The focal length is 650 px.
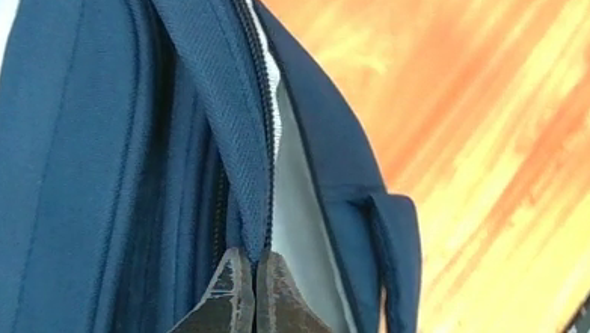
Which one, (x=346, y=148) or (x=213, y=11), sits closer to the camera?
(x=213, y=11)

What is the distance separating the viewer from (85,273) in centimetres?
17.6

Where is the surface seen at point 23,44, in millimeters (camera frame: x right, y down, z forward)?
(-79, -36, 187)

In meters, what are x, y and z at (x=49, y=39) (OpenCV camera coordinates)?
(-0.072, -0.037, 0.187)

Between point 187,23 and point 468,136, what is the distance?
24.8 centimetres

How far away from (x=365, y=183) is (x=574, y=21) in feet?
0.64

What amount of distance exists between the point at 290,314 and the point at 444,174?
27.8 cm

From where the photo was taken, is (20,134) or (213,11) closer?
(213,11)

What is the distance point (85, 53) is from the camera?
0.18 meters

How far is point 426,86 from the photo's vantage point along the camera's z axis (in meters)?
0.38

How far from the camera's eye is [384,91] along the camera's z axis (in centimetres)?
37.7

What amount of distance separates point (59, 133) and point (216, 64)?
0.191 ft

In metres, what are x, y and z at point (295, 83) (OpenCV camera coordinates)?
(-0.001, -0.037, 0.296)

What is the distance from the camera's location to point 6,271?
0.591 feet

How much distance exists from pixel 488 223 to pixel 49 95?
255mm

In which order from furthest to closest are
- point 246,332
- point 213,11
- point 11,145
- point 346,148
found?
point 346,148, point 11,145, point 213,11, point 246,332

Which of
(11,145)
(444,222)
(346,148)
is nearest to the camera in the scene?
(11,145)

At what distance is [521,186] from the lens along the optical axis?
37.1 cm

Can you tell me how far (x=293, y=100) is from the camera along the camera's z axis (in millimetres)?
287

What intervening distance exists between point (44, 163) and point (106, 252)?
33 millimetres

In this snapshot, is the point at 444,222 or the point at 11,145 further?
the point at 444,222

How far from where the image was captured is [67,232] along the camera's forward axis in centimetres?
18.0

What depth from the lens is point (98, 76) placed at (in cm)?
18.4
